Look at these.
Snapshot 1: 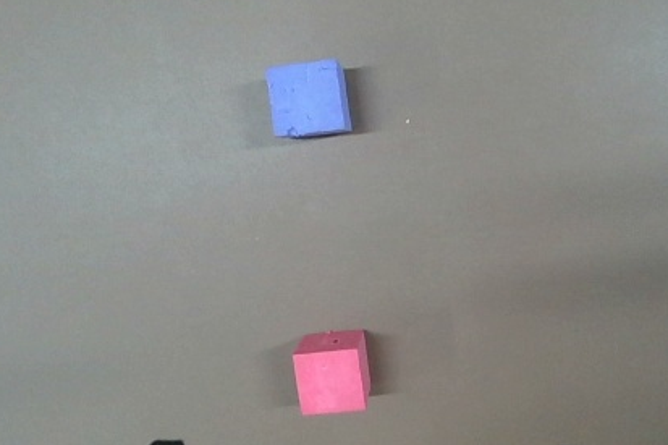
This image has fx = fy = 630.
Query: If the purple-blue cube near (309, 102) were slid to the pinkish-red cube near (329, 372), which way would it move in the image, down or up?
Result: down
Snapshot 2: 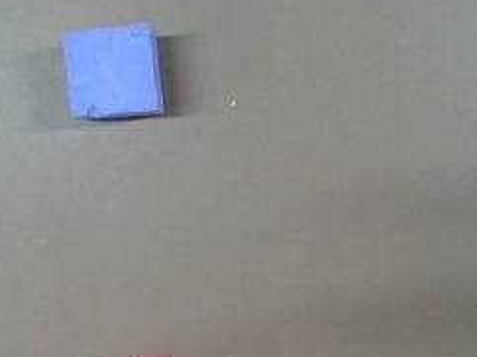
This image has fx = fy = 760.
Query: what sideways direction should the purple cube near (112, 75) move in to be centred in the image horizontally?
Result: right
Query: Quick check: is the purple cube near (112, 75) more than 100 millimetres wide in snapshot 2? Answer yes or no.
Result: no
